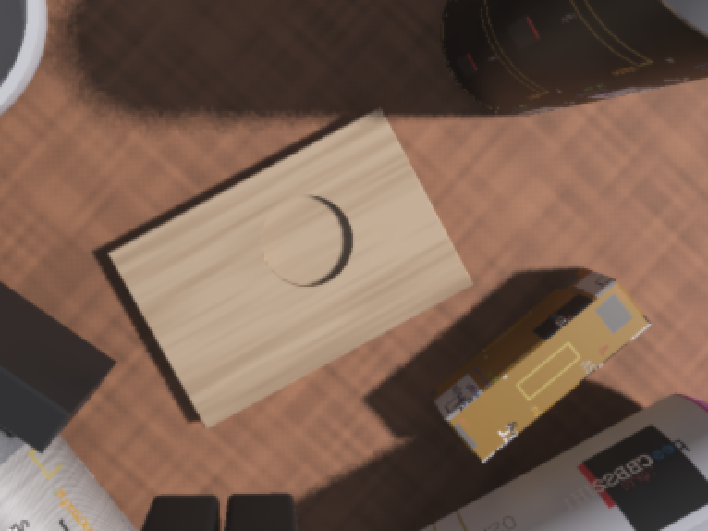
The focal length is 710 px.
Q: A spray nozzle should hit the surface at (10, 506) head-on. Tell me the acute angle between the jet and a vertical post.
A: 36 degrees
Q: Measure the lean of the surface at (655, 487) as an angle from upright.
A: 29 degrees
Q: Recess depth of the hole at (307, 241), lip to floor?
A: 0.3 cm
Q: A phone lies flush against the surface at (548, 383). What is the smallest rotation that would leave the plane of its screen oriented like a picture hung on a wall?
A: 90 degrees
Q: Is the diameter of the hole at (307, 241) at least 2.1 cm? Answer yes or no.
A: yes
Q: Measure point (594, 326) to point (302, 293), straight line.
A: 9.0 cm
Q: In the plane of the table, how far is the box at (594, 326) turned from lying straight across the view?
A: 39 degrees
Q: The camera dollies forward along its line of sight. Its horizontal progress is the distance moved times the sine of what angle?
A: 9 degrees
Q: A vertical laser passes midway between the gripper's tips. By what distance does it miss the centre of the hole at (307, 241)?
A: 2.9 cm
